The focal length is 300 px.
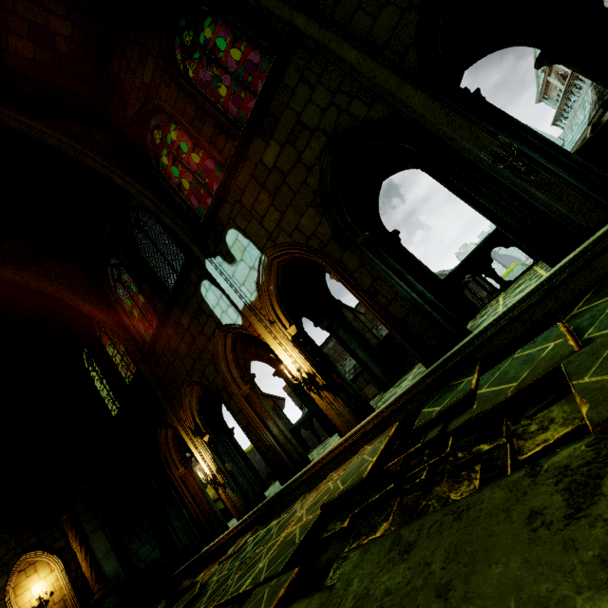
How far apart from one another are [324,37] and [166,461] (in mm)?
14830

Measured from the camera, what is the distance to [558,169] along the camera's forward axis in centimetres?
455

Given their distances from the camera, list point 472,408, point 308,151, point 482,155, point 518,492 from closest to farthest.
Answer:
1. point 518,492
2. point 472,408
3. point 482,155
4. point 308,151

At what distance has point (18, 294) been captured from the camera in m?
14.3

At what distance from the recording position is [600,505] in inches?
41.5

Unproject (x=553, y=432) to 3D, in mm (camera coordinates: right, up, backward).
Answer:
(1910, -986, -2328)

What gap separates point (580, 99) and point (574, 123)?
8.27ft

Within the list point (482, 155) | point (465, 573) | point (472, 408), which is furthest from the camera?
point (482, 155)

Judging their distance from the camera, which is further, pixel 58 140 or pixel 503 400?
pixel 58 140

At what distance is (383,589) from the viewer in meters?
1.59

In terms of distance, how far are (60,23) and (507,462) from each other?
48.0 feet

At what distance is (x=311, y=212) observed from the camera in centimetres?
696

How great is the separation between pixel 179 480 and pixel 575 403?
45.4 feet

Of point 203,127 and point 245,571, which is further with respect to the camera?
point 203,127

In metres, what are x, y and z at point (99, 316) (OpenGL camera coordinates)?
(-8.41, -0.53, -12.48)

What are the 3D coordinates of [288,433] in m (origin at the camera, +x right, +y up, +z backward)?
(-0.49, -4.03, -9.44)

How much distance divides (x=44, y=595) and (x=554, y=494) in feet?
75.6

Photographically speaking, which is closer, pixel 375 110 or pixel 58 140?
pixel 375 110

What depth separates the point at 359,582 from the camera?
5.93ft

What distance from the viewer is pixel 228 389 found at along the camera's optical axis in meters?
9.59

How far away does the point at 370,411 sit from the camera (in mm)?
7305

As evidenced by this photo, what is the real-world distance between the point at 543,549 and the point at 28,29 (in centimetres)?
1442

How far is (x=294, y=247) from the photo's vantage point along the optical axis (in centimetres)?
748
